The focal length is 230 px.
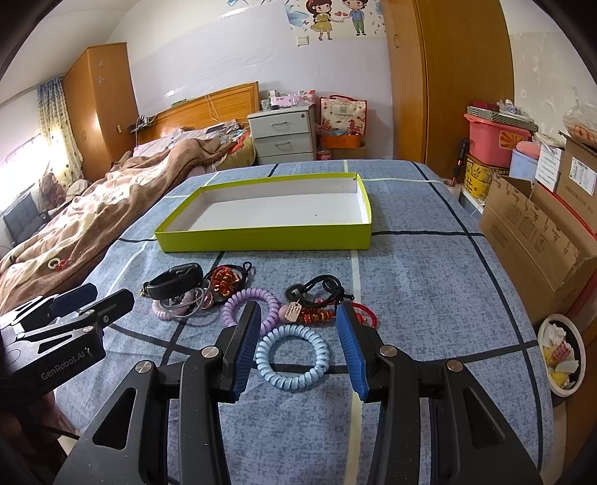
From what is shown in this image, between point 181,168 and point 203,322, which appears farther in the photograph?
point 181,168

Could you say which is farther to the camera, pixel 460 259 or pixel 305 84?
pixel 305 84

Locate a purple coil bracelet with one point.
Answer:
(229, 305)

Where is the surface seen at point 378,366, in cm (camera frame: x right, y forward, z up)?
(2.9, 7.1, -4.1)

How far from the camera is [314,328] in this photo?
176 millimetres

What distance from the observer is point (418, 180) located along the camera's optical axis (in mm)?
370

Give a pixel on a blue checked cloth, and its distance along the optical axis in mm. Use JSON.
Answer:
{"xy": [428, 283], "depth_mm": 191}

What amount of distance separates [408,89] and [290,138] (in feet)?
2.616

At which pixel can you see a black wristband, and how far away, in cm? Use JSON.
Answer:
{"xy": [175, 284], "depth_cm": 19.5}

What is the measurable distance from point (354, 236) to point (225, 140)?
1.488 meters

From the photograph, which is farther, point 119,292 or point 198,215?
point 198,215

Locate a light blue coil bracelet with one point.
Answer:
[293, 356]

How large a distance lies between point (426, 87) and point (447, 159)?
1.215ft

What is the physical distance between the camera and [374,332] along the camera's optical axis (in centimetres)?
8.9

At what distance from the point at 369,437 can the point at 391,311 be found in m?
0.105

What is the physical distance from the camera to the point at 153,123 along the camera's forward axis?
1716 mm

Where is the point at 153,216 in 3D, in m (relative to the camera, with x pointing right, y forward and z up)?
(-0.288, 0.394, 0.068)

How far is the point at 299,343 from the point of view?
0.551 ft

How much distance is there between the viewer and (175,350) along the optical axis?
165 millimetres

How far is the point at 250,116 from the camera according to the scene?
128.1cm

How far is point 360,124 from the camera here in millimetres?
1456
